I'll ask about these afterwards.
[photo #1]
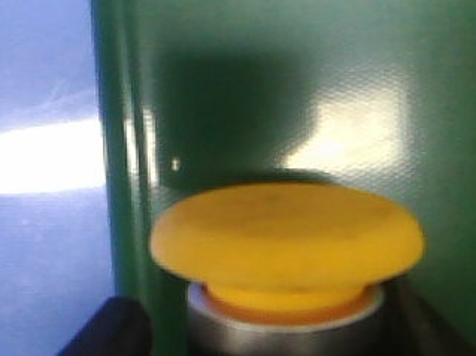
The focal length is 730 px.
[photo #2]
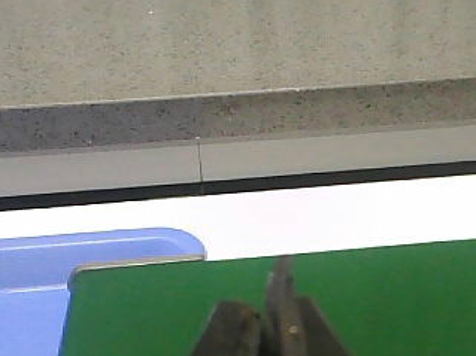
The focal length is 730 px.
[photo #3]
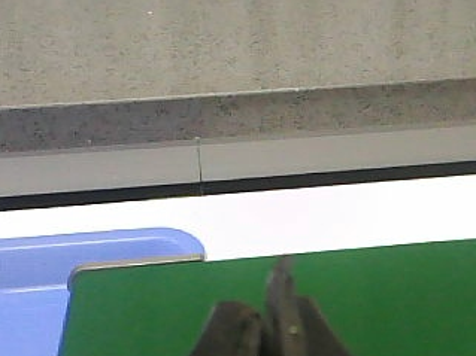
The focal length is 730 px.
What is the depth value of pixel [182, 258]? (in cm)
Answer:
44 centimetres.
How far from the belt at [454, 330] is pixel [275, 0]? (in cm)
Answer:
47 centimetres.
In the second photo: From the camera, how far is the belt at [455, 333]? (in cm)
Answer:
38 centimetres.
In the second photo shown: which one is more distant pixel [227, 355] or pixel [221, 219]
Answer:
Pixel [221, 219].
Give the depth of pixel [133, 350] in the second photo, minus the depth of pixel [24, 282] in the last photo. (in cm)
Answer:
-15 centimetres.
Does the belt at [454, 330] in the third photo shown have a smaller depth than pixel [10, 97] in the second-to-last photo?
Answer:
Yep.
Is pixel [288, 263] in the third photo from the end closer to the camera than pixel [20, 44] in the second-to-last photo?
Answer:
Yep.
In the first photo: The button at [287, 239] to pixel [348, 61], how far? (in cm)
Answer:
5 centimetres.
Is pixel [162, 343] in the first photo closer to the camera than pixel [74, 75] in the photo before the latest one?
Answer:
Yep.
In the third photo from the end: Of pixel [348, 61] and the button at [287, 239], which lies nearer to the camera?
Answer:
The button at [287, 239].
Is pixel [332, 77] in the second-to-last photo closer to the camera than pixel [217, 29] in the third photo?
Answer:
Yep.
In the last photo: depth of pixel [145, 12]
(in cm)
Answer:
74 centimetres.
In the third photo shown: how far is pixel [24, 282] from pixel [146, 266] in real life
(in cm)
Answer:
13 centimetres.
